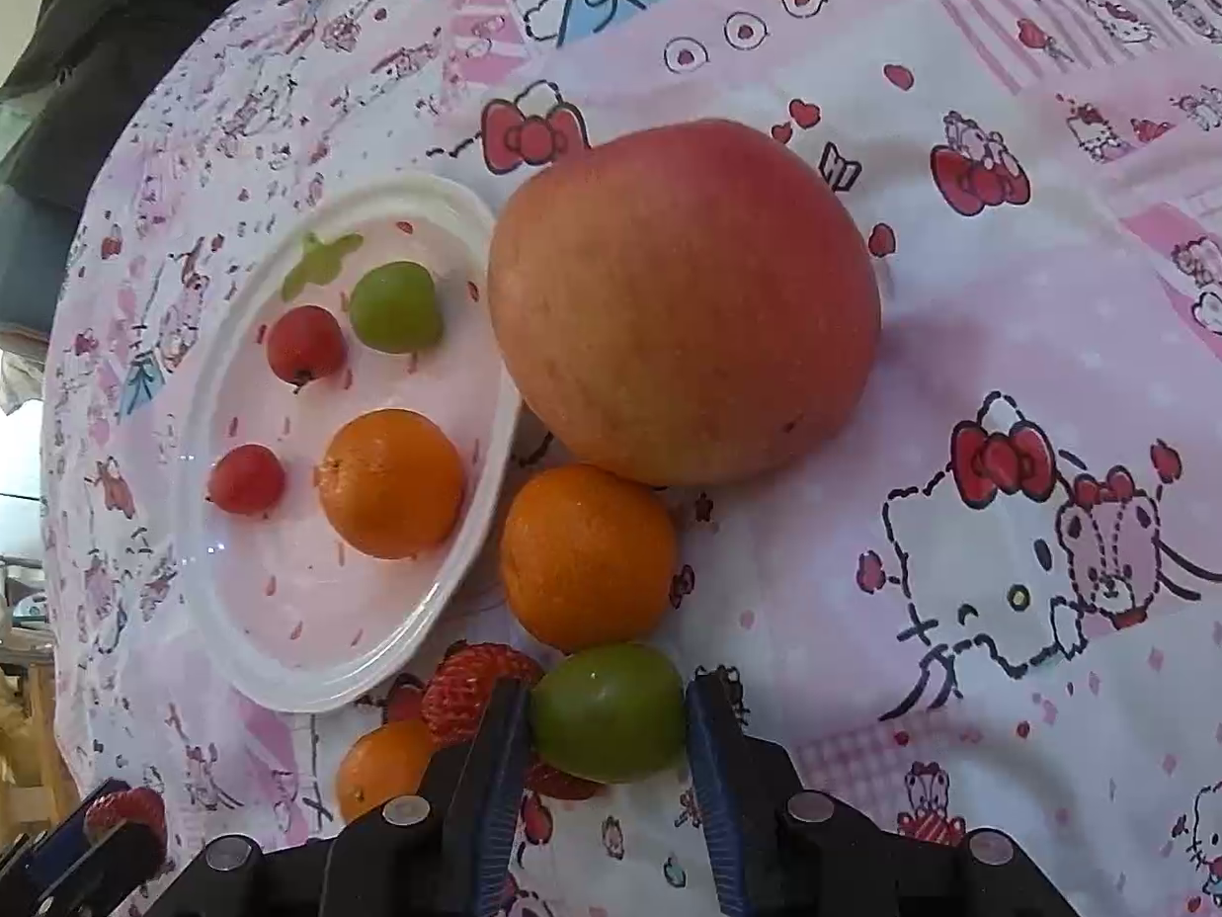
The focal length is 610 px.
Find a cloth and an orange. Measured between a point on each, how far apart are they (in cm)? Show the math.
Cloth: pixel (1090, 586), depth ≈ 8.8 cm
Orange: pixel (585, 538), depth ≈ 12.4 cm
Difference across the image ≈ 9.6 cm
Depth difference = 12.4 − 8.8 = 3.6 cm
Total distance = √(difference across the image² + depth difference²) = √(9.6² + 3.6²) = 10.3 cm
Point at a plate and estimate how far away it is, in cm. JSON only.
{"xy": [305, 623], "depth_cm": 20.7}
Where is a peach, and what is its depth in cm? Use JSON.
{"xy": [684, 292], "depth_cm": 8.9}
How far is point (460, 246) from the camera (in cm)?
17.9
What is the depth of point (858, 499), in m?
0.119
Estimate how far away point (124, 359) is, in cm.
30.1
